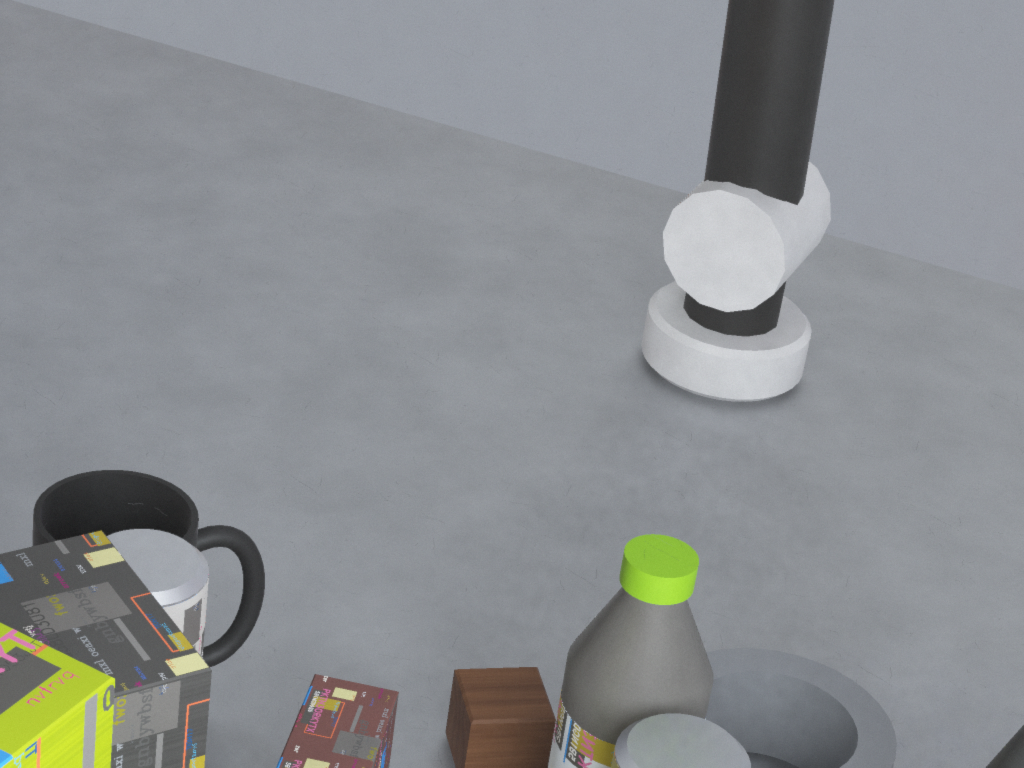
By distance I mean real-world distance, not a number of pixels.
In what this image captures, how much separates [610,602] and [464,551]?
0.299m

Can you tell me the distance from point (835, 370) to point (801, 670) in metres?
0.384

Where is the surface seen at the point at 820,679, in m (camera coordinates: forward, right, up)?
(1.125, 0.143, -0.137)

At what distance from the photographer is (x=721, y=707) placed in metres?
1.129

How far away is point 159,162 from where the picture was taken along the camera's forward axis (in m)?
1.608

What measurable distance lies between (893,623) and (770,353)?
0.726ft

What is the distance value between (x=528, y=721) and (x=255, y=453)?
0.297m

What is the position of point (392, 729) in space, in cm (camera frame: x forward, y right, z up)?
(108.7, -5.4, -15.5)

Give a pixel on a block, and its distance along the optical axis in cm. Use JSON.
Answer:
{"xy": [499, 718], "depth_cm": 108.3}

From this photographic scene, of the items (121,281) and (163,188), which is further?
(163,188)

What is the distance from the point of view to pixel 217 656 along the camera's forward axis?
1.112 meters

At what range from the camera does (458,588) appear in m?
1.234

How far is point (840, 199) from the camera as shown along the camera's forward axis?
11.634 ft

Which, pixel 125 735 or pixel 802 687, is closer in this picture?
pixel 125 735

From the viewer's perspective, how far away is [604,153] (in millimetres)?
3580

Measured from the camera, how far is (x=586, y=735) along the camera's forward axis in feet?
3.191

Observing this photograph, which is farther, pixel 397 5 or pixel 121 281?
pixel 397 5

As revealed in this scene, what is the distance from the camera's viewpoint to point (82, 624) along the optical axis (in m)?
0.902
